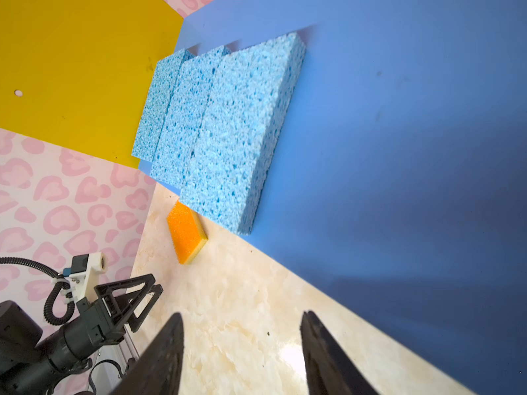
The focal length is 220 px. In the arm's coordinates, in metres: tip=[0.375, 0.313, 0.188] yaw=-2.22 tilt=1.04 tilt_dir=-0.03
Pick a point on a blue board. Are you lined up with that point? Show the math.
Blue board: at (408, 207)
Where the gripper would land if lowered straight down: (284, 314)
Gap right in the picture ≈ 0.064 m
Gap up in the picture ≈ 0.042 m
Picture right, in the arm's axes = (cos(yaw), sin(yaw)) = (cos(-2.22), sin(-2.22)) = (-0.605, -0.797)
Picture up, in the arm's axes = (-sin(yaw), cos(yaw)) = (0.797, -0.605)
Move = gap right * picture right + gap up * picture up = 0.064 * (-0.605, -0.797) + 0.042 * (0.797, -0.605) = (-0.005, -0.076) m
New position = tip + move = (0.375, 0.313) + (-0.005, -0.076) = (0.370, 0.237) m
Length of the move = sqrt((-0.005)^2 + (-0.076)^2) = 0.076 m
Lined up (within 0.02 m)? 0.076 >= 0.02, so no
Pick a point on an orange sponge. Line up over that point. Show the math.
Orange sponge: at (184, 225)
Where the gripper would land if lowered straight down: (284, 314)
Gap right in the picture ≈ -0.296 m
Gap up in the picture ≈ 0.103 m
Picture right, in the arm's axes = (cos(yaw), sin(yaw)) = (cos(-2.22), sin(-2.22)) = (-0.605, -0.797)
Picture up, in the arm's axes = (-sin(yaw), cos(yaw)) = (0.797, -0.605)
Move = gap right * picture right + gap up * picture up = -0.296 * (-0.605, -0.797) + 0.103 * (0.797, -0.605) = (0.261, 0.174) m
New position = tip + move = (0.375, 0.313) + (0.261, 0.174) = (0.636, 0.487) m
Length of the move = sqrt(0.261^2 + 0.174^2) = 0.314 m
Lined up before the move (within 0.02 m)? 0.314 >= 0.02, so no
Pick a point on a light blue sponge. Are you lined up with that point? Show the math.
Light blue sponge: at (189, 100)
Where the gripper would land if lowered straight down: (284, 314)
Gap right in the picture ≈ -0.084 m
Gap up in the picture ≈ 0.169 m
Picture right, in the arm's axes = (cos(yaw), sin(yaw)) = (cos(-2.22), sin(-2.22)) = (-0.605, -0.797)
Picture up, in the arm's axes = (-sin(yaw), cos(yaw)) = (0.797, -0.605)
Move = gap right * picture right + gap up * picture up = -0.084 * (-0.605, -0.797) + 0.169 * (0.797, -0.605) = (0.186, -0.035) m
New position = tip + move = (0.375, 0.313) + (0.186, -0.035) = (0.561, 0.278) m
Length of the move = sqrt(0.186^2 + (-0.035)^2) = 0.189 m
Lined up (within 0.02 m)? 0.189 >= 0.02, so no
